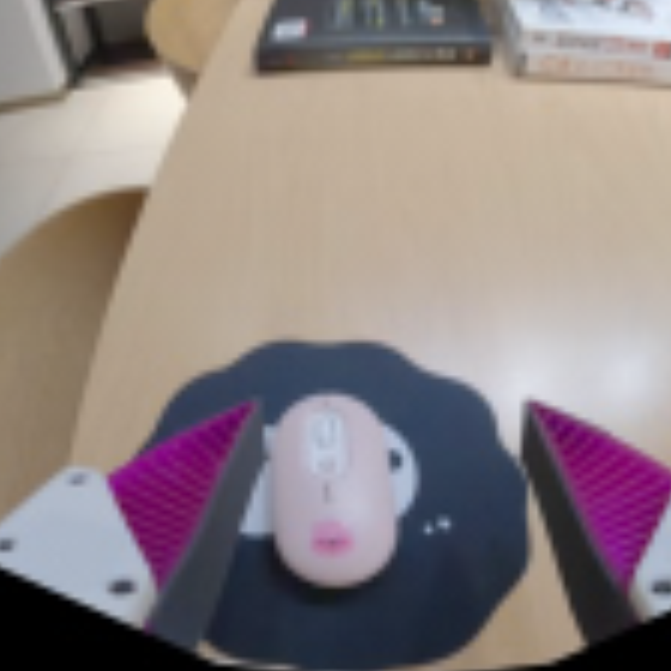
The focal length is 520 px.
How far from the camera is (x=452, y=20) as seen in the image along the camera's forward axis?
0.472 m

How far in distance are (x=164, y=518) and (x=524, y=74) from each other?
1.651 feet

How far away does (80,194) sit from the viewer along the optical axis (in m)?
1.606

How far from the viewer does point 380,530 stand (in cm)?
23.2

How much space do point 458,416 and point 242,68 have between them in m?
0.427

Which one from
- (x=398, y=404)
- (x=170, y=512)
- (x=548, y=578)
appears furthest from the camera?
(x=398, y=404)

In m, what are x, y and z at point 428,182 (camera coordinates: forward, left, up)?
(0.386, -0.071, 0.116)

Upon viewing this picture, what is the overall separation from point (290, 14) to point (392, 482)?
501 millimetres

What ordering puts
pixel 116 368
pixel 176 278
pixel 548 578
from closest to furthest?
pixel 548 578 < pixel 116 368 < pixel 176 278

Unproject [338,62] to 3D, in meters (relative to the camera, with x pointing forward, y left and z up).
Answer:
(0.475, 0.001, 0.270)

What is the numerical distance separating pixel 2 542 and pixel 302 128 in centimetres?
42.2

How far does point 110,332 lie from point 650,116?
507 mm

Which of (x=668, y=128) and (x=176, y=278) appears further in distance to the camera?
(x=668, y=128)

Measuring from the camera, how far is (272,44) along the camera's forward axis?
47.1 cm

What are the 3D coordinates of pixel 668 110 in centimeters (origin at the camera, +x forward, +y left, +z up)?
(41.2, -33.4, 20.9)

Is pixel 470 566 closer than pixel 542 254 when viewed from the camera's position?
Yes

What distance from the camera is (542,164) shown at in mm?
386

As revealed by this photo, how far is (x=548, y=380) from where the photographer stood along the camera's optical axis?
29.3 centimetres

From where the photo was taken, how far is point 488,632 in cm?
22.6

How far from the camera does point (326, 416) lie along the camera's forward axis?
0.265 metres

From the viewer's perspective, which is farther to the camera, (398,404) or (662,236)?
(662,236)

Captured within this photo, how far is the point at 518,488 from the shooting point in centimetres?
26.0

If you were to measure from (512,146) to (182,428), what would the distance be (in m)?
0.334
